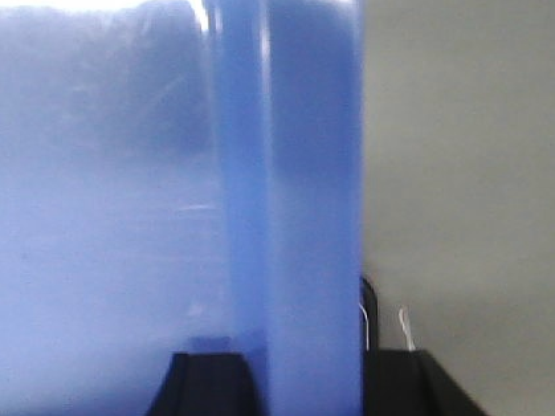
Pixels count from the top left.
Which one's nearer, the spot at x=53, y=115 or the spot at x=351, y=255? Answer in JSON.
Answer: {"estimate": "spot at x=351, y=255"}
How far from the camera would you say the spot at x=88, y=35 is? [inches] Answer in JSON.
Answer: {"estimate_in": 4.8}
Give me the depth of the spot at x=176, y=231. [inches] Answer in JSON.
Answer: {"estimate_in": 5.2}
Give an estimate of the distance between the spot at x=92, y=156 and the spot at x=351, y=255. [inches] Answer in JSON.
Answer: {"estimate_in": 2.3}
